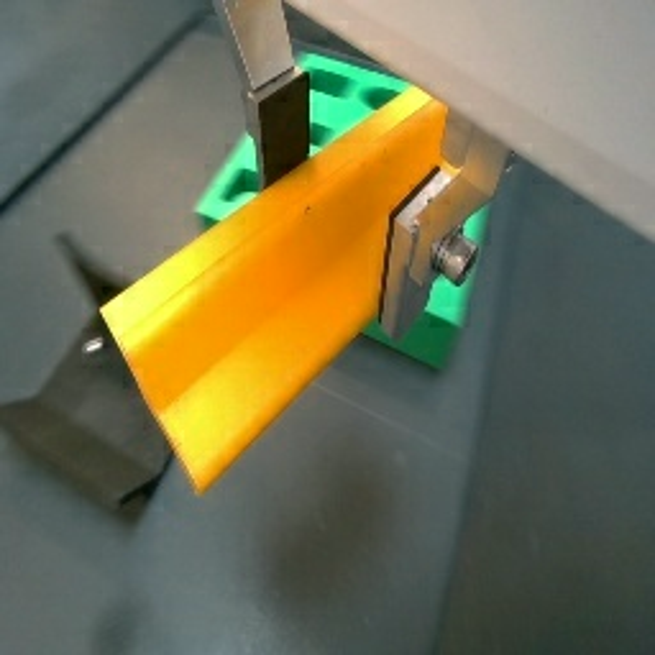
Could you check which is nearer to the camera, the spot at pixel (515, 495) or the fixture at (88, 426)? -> The spot at pixel (515, 495)
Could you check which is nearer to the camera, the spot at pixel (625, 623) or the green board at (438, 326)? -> The spot at pixel (625, 623)
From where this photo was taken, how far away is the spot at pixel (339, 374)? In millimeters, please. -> 332 millimeters
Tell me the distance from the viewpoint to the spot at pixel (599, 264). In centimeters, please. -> 30.9 centimeters
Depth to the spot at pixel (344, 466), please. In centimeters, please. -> 29.7 centimeters
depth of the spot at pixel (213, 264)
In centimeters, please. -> 12.8 centimeters
